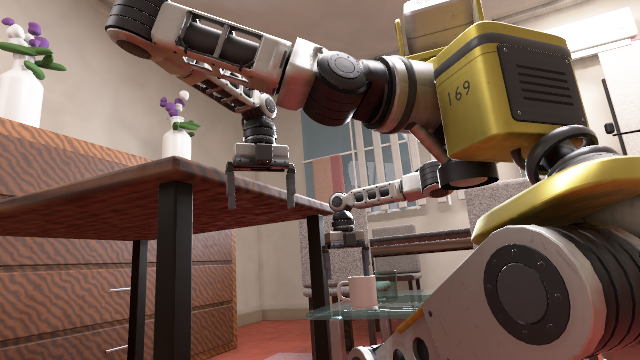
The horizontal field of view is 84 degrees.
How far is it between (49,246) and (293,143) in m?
3.24

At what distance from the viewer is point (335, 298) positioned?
247.3 cm

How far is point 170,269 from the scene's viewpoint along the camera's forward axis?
2.239 feet

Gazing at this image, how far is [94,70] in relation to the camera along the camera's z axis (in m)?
2.95

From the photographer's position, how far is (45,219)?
40.50 inches

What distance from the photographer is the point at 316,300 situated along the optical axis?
4.151 feet

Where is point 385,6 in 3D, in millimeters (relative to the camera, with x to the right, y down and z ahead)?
(642, -1700, 3507)

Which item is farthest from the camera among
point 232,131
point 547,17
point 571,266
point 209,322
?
point 232,131

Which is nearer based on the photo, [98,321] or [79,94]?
[98,321]

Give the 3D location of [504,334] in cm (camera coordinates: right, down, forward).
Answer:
(16.6, 13.9, 32.1)

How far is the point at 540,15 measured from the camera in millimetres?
3730

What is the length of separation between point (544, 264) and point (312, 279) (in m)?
1.06

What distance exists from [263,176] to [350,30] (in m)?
2.13

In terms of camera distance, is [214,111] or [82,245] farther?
[214,111]

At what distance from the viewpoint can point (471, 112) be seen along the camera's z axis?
47.2 cm

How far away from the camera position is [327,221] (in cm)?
217.9

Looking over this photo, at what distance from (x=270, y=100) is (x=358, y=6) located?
3.14 m

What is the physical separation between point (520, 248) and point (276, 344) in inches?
114.22

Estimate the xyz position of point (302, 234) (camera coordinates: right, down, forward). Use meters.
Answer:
(-0.109, 0.340, 2.234)

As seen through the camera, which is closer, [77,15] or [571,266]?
[571,266]

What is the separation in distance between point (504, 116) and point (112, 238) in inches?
64.59

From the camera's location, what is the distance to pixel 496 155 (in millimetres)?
511

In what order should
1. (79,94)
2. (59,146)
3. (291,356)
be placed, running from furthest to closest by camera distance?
(79,94)
(291,356)
(59,146)
